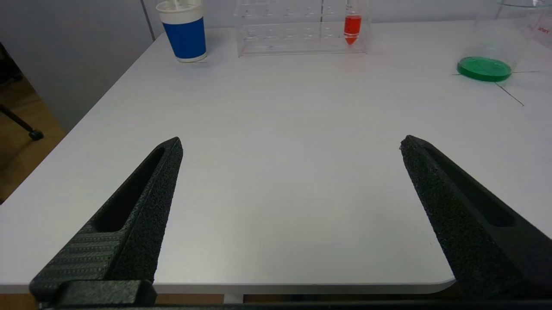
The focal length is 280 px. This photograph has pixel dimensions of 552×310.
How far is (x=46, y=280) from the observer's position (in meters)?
0.06

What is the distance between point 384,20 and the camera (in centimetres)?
64.3

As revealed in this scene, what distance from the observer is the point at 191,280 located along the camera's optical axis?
220 millimetres

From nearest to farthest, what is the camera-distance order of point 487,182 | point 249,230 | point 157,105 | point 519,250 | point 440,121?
point 519,250
point 249,230
point 487,182
point 440,121
point 157,105

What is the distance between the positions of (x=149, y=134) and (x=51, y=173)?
0.12 meters

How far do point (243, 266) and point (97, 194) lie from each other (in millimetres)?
181

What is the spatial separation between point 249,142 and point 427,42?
17.40 inches

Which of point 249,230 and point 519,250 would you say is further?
point 249,230

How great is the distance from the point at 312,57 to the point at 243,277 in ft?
1.36

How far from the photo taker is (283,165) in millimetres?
314

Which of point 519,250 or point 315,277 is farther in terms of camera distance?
point 315,277

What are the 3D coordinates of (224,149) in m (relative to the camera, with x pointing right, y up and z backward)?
(-0.060, 0.005, -0.340)

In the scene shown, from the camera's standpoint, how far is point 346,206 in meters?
0.27

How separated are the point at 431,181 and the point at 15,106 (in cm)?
266.5

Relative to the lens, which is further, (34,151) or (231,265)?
(34,151)

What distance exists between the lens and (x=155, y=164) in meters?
0.10

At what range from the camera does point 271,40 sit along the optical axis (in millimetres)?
555

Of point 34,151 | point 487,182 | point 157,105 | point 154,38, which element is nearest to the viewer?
point 487,182

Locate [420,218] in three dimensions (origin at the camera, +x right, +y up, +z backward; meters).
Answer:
(0.135, -0.061, -0.255)

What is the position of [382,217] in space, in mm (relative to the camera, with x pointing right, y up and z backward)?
(102, -60, -258)

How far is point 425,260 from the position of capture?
8.90 inches

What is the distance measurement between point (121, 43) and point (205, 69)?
384 millimetres

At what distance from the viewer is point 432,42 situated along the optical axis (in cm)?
54.3
